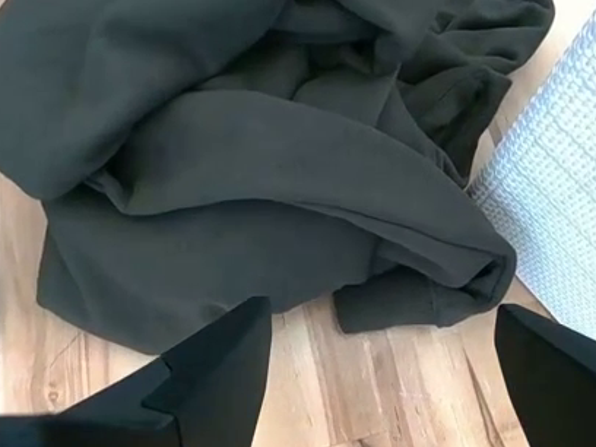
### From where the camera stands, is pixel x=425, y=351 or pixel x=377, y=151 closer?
pixel x=377, y=151

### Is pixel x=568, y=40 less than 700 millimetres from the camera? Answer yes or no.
yes

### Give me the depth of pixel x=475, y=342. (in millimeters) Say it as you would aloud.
three hundred sixteen millimetres

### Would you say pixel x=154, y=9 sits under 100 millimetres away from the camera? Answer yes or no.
no

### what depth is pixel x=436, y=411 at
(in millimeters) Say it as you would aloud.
three hundred millimetres

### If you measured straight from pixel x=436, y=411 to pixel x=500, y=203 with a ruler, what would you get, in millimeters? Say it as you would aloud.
one hundred forty-three millimetres

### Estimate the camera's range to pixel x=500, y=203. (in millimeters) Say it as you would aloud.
two hundred ninety-nine millimetres

